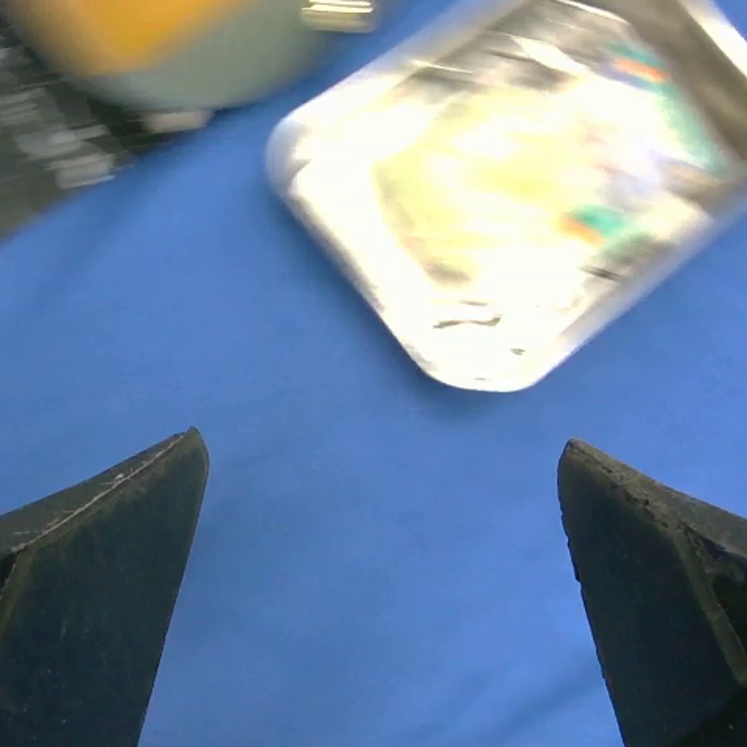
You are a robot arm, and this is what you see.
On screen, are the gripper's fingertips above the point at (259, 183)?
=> No.
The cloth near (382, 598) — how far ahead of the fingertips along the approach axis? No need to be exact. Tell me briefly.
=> Looks like 3 centimeters.
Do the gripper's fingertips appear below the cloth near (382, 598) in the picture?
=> No.
